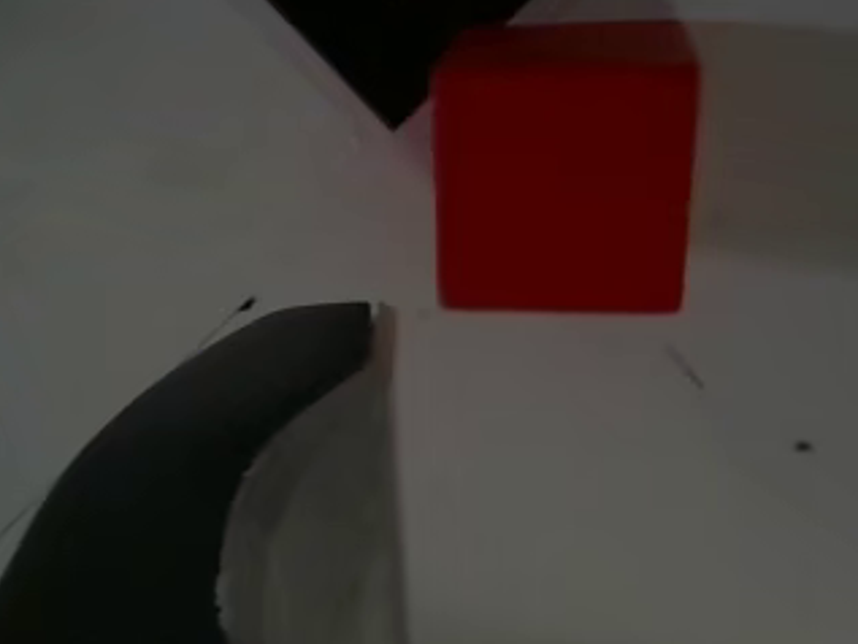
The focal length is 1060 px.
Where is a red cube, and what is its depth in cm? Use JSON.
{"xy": [567, 171], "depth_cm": 15.7}
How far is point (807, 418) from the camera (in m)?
0.218
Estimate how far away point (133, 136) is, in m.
0.216
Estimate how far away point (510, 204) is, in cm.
16.1
